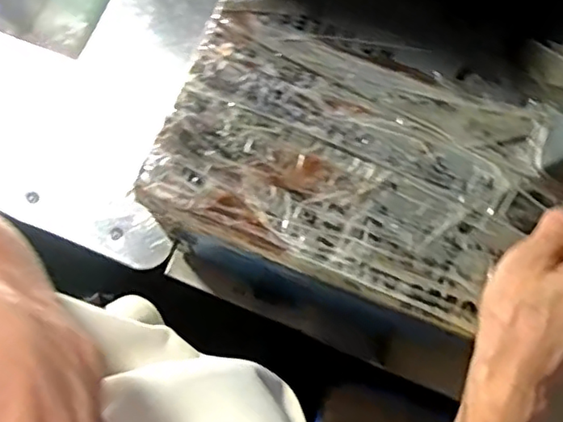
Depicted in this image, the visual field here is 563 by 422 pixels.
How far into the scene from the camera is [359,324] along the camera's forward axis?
0.83 metres

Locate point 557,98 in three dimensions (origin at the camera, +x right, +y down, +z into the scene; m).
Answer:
(0.203, -0.087, 0.468)

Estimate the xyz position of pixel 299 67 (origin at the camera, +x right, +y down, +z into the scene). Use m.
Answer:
(0.013, -0.111, 0.460)

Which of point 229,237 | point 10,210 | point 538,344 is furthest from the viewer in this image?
point 10,210

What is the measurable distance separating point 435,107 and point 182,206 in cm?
20.1

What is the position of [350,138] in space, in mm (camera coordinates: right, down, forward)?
(50, -56, 455)

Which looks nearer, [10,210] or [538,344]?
[538,344]

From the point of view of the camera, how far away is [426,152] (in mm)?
457

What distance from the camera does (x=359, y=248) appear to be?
1.458ft

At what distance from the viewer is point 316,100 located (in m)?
0.46

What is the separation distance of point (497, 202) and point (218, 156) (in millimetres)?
201

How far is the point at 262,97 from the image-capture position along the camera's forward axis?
45.5 centimetres

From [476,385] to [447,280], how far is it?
7.4cm

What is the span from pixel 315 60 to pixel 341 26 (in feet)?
0.12

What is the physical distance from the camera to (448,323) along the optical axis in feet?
1.44

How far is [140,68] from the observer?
90.2cm

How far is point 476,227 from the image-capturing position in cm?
45.2

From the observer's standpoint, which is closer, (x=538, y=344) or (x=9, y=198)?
(x=538, y=344)

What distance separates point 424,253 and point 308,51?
17.0 cm

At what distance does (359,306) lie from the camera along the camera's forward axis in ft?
2.68

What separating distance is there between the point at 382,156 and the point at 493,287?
0.377 feet

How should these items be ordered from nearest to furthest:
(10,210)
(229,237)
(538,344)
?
(538,344)
(229,237)
(10,210)
